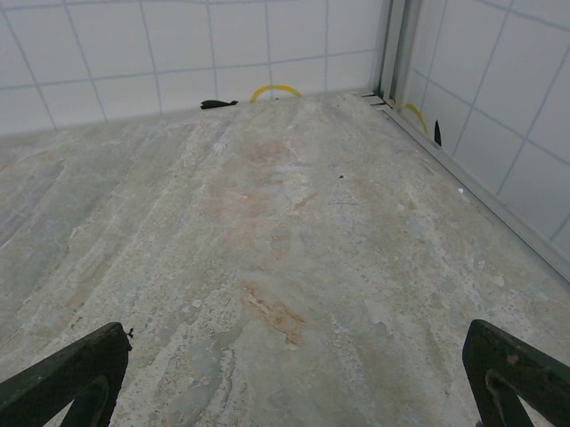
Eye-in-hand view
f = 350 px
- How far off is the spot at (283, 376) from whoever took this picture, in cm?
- 18.2 cm
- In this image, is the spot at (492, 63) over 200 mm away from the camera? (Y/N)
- Y
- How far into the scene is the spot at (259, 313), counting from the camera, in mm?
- 211 mm
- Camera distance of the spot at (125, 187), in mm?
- 309 mm
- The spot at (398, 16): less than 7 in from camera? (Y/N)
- N
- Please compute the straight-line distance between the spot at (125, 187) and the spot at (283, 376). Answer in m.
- 0.220 m
